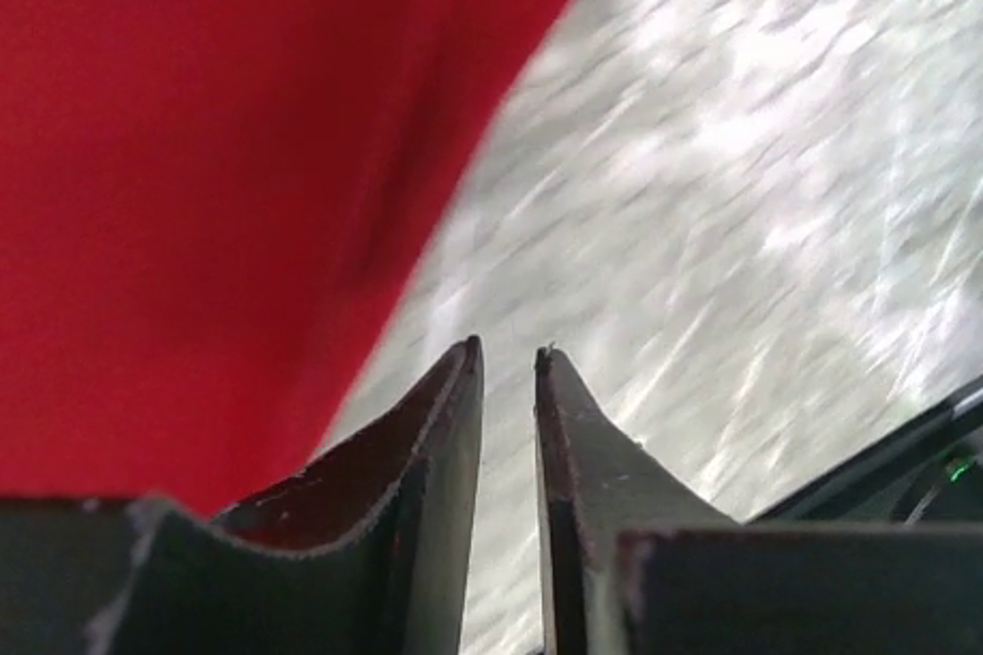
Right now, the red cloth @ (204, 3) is 8.0 centimeters from the gripper tips.
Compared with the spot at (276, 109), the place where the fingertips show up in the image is lower.
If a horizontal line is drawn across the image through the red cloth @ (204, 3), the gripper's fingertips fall below it.
